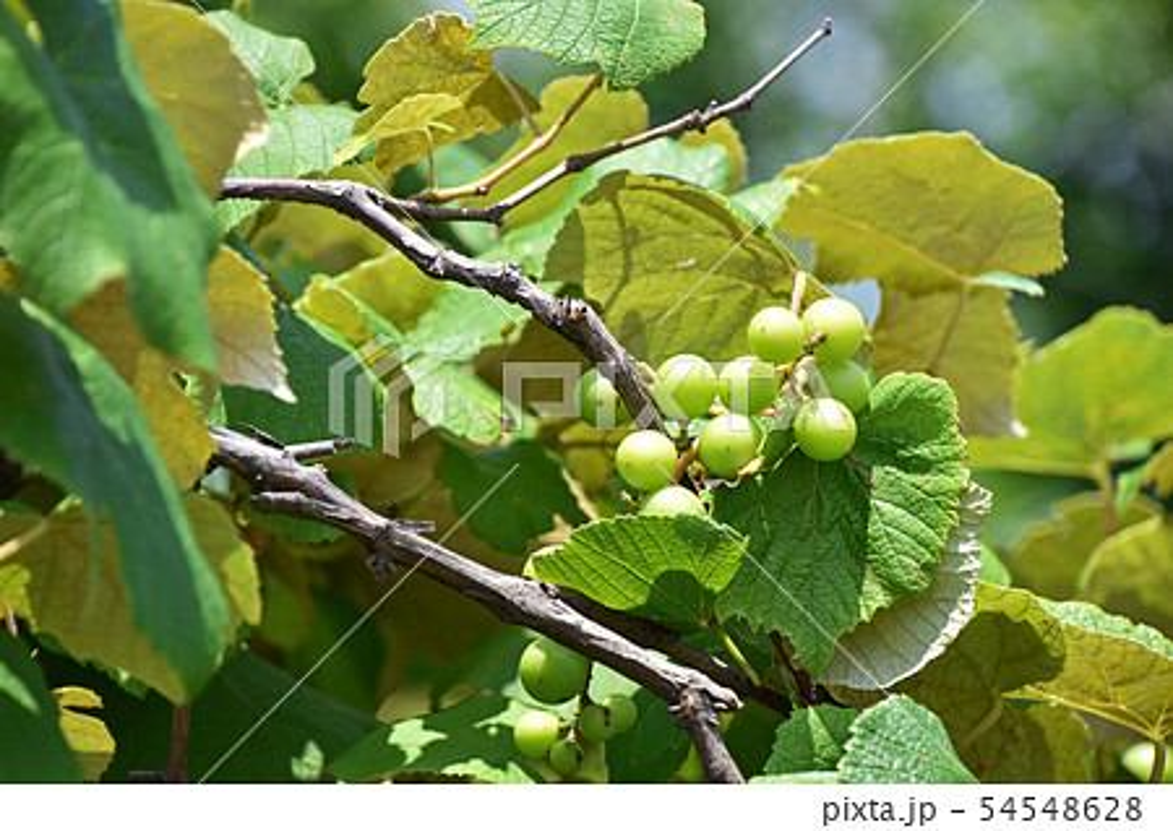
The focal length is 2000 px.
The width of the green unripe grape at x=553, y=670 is 1.6 cm.
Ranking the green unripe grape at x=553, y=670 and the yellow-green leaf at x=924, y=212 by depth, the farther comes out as the yellow-green leaf.
